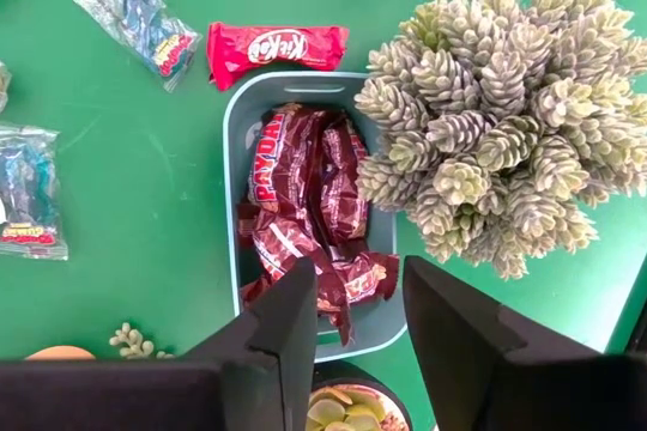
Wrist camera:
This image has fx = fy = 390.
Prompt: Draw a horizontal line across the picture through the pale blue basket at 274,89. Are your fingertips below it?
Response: yes

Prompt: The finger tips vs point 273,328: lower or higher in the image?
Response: higher

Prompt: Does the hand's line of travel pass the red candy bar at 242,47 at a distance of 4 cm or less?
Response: no

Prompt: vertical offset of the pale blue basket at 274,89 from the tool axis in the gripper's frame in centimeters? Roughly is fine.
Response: up 4

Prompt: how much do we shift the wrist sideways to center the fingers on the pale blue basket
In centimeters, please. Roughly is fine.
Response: left 4

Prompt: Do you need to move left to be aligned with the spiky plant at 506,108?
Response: no

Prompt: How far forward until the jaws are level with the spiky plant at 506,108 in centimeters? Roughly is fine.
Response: 7

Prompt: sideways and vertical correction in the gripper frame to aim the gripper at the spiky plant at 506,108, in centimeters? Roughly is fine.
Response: right 7; up 4

